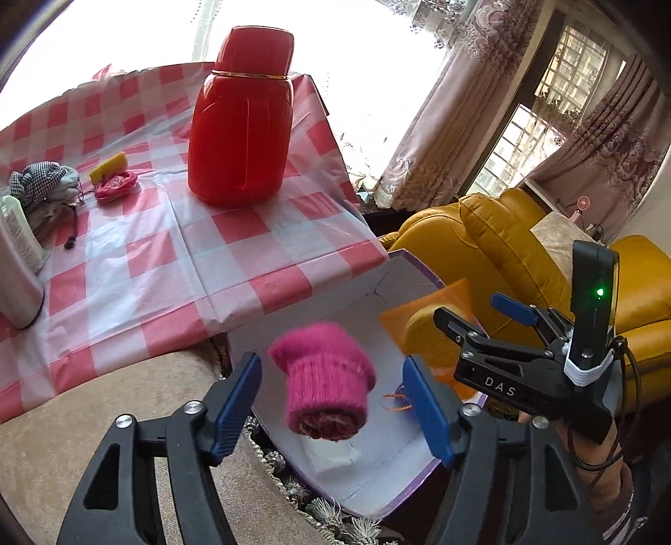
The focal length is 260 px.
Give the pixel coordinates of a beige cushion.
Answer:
(63,440)

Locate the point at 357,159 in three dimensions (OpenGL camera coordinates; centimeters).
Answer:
(12.9, 63.0, -113.4)

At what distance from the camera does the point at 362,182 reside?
1307 millimetres

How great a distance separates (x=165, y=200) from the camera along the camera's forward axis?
0.277m

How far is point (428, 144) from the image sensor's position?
996 millimetres

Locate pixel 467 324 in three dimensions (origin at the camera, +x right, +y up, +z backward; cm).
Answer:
(9.9, -2.5, -16.8)

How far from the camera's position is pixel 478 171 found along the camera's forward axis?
1.662 m

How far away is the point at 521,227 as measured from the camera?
1.600 ft

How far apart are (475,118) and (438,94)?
24.1 centimetres

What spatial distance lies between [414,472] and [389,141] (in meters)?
1.315

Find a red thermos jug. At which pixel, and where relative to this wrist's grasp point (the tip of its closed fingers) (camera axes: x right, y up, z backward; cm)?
[239, 126], offset (-9.4, 20.3, -8.6)

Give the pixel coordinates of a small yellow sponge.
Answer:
[110,167]

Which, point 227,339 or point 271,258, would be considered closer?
point 227,339

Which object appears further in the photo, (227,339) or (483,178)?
(483,178)

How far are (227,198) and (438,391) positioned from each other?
11.72 inches

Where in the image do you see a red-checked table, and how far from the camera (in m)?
(235,268), 0.246 m

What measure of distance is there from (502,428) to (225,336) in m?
0.227

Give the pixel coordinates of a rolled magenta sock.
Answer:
(325,394)

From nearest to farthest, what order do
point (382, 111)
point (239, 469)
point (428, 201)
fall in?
point (239, 469) < point (382, 111) < point (428, 201)

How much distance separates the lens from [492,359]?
0.130 m

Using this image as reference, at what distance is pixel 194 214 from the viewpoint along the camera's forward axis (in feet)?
0.908

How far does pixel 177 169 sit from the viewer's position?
1.079 feet
